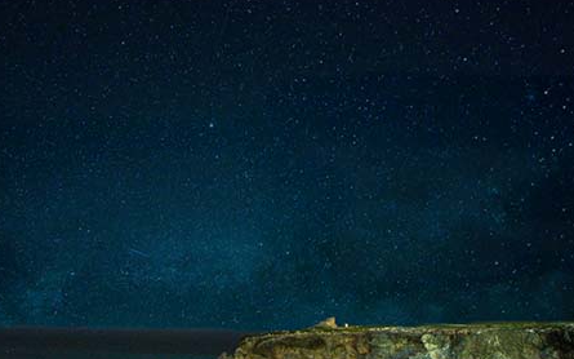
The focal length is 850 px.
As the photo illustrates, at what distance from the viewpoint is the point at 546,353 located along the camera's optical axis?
4907 centimetres

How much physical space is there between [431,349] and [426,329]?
3.13 meters

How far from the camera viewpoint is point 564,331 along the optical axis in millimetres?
49327

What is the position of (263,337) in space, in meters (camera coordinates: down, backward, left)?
(11.71, -63.62, 1.78)

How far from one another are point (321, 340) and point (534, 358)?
604 inches

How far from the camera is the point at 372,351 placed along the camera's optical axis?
55078mm

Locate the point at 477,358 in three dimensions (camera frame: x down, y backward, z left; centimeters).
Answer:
(1019, -5026, -1083)

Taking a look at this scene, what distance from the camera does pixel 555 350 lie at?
48.9 meters

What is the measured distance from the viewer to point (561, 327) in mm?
50314

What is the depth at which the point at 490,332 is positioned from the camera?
51132mm

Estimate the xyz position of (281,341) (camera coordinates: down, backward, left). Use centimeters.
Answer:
(1156, -6144, 43)

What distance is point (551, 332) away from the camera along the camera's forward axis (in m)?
49.9

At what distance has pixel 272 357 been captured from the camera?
61.8 meters

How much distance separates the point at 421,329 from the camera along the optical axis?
5510 centimetres
